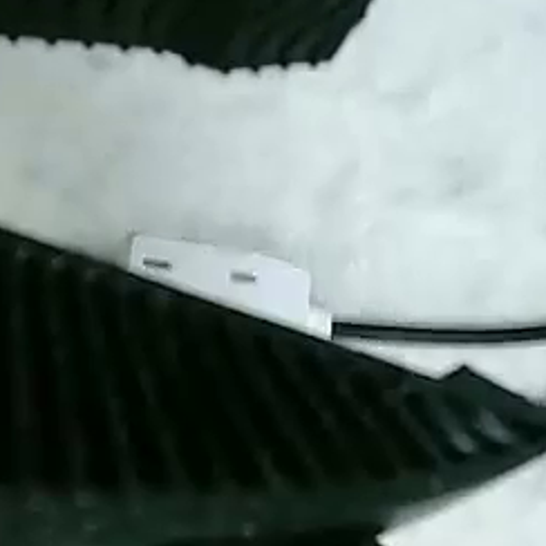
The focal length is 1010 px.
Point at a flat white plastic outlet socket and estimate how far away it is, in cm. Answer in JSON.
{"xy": [227, 278], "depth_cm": 27.0}
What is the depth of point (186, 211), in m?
0.277
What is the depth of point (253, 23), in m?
0.094
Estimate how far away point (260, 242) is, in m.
0.276
